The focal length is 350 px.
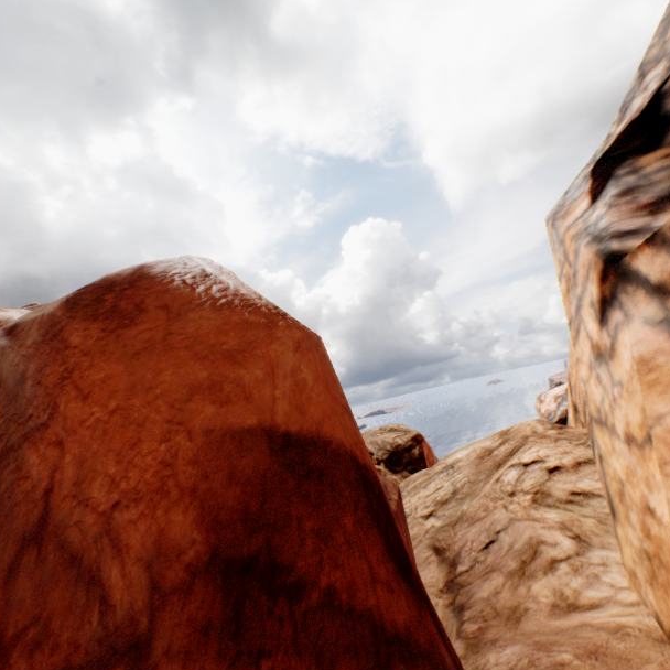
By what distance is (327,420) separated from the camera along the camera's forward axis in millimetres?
1812

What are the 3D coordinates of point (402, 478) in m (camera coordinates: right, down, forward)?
(4.85, 10.28, 25.14)

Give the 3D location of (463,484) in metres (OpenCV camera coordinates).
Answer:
(5.28, 6.15, 14.44)

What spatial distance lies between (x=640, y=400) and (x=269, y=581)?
624 centimetres

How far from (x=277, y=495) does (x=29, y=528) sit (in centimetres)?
120

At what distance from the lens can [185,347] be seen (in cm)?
192

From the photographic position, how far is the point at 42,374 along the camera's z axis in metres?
2.03

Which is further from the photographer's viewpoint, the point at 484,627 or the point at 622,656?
the point at 484,627

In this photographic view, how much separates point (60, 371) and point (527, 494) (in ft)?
42.9

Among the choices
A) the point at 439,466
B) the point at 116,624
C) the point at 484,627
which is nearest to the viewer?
the point at 116,624

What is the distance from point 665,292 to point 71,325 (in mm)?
6592

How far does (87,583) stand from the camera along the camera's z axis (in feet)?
4.56

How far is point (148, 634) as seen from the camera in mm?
1186

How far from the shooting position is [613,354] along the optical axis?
6.07 m

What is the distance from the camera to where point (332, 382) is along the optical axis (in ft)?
6.75

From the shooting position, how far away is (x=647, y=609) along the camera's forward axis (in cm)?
551

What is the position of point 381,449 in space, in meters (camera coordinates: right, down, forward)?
(3.76, 9.16, 28.23)

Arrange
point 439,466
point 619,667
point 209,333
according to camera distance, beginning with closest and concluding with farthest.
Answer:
point 209,333, point 619,667, point 439,466

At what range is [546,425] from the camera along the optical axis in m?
15.0

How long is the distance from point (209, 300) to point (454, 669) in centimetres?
224

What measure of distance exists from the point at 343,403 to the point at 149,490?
101 cm

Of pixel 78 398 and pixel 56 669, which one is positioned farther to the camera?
pixel 78 398
